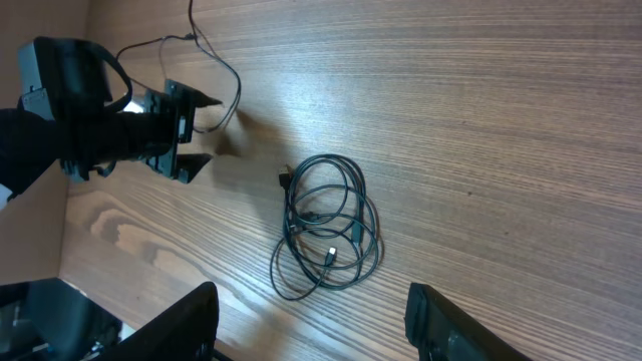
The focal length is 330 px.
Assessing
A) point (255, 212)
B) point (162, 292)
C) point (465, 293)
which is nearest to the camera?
point (465, 293)

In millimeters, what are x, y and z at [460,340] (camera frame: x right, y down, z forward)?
(29, 32, 65)

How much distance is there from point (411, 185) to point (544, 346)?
208 millimetres

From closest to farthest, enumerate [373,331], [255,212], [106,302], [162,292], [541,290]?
[541,290], [373,331], [255,212], [162,292], [106,302]

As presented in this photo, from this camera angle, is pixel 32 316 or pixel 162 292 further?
pixel 32 316

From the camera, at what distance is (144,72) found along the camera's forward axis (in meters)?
0.622

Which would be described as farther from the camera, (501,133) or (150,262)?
(150,262)

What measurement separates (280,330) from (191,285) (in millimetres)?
189

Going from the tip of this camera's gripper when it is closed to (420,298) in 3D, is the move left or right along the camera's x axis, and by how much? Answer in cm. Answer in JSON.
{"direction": "right", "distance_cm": 2.9}

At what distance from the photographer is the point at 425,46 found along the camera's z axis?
1.247 ft

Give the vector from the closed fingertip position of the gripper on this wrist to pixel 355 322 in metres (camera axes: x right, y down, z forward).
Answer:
(0.049, 0.149, 0.322)

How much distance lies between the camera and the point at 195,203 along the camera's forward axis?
0.554 m

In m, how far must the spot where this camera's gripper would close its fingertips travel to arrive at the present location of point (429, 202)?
0.310

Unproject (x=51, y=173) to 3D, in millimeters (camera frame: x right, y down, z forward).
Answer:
(-593, -13, 717)

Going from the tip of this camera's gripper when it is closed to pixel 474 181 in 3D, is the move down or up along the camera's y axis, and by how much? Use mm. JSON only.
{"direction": "up", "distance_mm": 33}

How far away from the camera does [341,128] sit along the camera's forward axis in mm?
429

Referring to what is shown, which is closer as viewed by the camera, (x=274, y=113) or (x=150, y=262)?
(x=274, y=113)

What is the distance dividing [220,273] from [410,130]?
368 millimetres

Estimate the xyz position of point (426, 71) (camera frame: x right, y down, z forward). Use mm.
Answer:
(128, -126, 379)

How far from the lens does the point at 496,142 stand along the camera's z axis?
1.132 feet

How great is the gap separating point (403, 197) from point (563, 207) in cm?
15.7

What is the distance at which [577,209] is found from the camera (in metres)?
0.312

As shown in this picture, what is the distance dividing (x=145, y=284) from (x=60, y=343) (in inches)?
45.49

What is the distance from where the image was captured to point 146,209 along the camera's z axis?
2.015 feet

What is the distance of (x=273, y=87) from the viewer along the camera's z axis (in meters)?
0.481

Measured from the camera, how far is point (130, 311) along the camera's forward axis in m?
0.635

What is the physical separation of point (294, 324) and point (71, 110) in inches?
14.70
